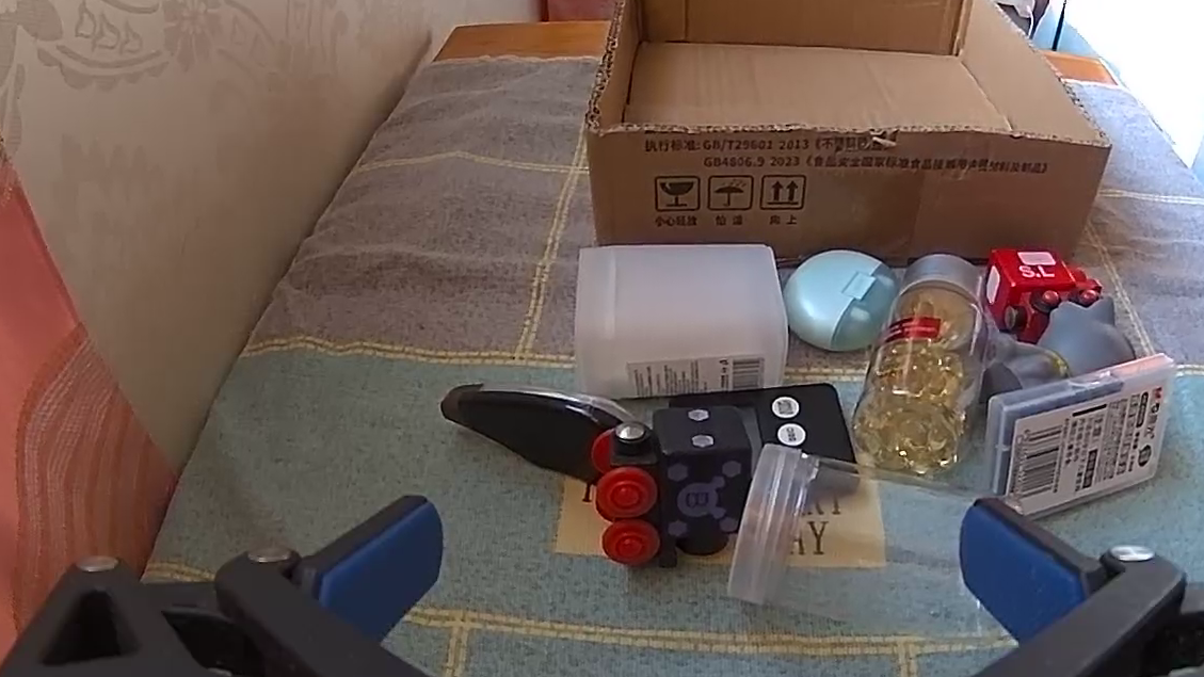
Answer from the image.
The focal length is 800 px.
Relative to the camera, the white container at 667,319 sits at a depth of 30.8 centimetres.
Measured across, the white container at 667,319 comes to 8.1 centimetres.
